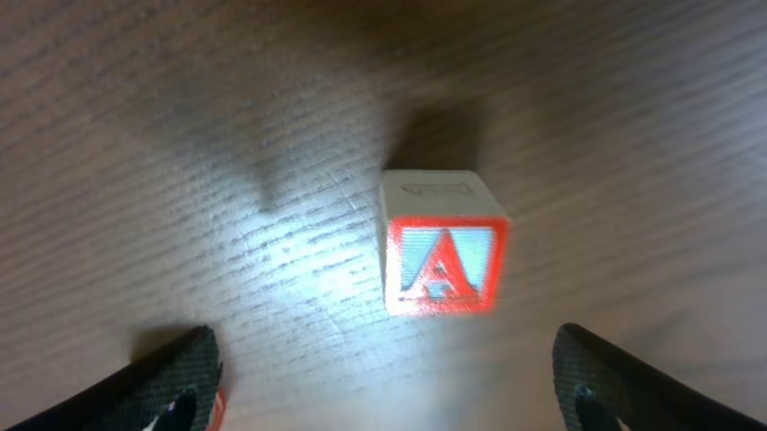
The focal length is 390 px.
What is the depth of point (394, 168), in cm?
11.6
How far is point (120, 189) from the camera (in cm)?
11.4
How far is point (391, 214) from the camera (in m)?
0.092
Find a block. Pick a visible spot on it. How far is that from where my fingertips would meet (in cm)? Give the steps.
Where the fingertips would meet: at (378, 356), depth ≈ 9.5 cm
Block: at (446, 223), depth ≈ 9.2 cm
Ahead = object depth - fingertip depth = 9.2 - 9.5 = -0.3 cm
Right of the fingertips ≈ 1.6 cm
Down from the fingertips ≈ -3.3 cm
Distance = sqrt(ahead^2 + right^2 + down^2) = sqrt((-0.3)^2 + 1.6^2 + (-3.3)^2) = 3.7 cm
